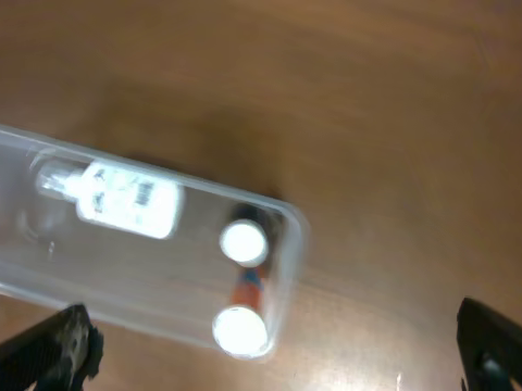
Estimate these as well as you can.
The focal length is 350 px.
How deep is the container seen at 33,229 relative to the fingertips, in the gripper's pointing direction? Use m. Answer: Roughly 0.272 meters.
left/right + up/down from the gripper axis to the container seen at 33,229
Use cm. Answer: Aligning the claw with the container seen at 33,229 in the gripper's frame takes 26.2 centimeters to the left and 13.1 centimeters down.
